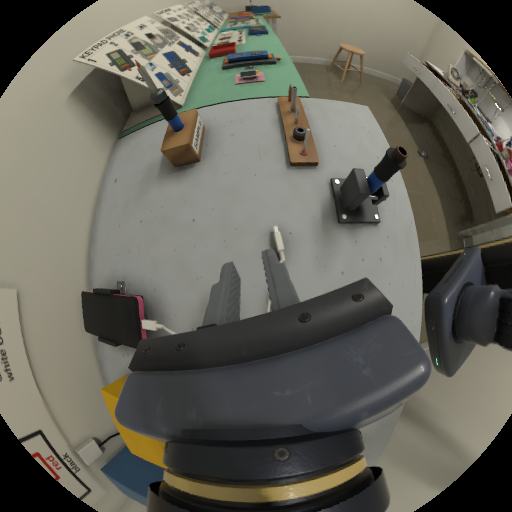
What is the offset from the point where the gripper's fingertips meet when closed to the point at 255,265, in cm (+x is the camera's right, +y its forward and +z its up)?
(0.4, 7.8, -0.4)

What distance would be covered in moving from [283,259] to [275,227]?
41 millimetres

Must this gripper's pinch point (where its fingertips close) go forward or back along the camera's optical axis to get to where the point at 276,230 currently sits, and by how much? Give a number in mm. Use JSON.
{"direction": "forward", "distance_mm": 66}

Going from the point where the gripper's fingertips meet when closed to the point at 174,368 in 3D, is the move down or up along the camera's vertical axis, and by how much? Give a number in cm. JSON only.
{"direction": "down", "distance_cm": 3.4}

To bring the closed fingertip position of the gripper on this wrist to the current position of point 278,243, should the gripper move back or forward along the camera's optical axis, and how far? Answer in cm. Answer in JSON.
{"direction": "forward", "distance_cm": 6.2}

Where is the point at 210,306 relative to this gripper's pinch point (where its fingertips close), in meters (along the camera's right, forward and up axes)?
(-0.023, -0.052, -0.022)

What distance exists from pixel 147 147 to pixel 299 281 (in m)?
0.389

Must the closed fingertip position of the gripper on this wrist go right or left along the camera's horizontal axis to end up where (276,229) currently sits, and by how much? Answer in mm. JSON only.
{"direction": "right", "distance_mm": 30}

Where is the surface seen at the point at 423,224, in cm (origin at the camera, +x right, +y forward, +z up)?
(128.3, 95.2, 24.1)

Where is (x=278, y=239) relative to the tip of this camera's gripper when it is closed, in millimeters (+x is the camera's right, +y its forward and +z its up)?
(32, 63, 28)

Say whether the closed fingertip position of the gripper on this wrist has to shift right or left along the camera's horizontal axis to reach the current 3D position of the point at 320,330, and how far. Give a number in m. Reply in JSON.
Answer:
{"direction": "right", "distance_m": 0.025}

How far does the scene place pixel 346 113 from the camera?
0.253 m

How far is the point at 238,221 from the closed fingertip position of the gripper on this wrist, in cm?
10.5

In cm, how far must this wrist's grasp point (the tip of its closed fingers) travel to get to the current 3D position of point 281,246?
7.4

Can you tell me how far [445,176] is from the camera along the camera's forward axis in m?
0.962

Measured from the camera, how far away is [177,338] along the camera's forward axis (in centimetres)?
6.8

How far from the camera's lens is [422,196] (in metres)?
0.975

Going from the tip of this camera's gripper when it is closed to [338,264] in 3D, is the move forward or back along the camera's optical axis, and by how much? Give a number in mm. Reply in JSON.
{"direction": "forward", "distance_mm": 67}

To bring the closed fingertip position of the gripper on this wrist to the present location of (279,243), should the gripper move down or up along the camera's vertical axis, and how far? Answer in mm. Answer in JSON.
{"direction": "up", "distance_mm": 24}
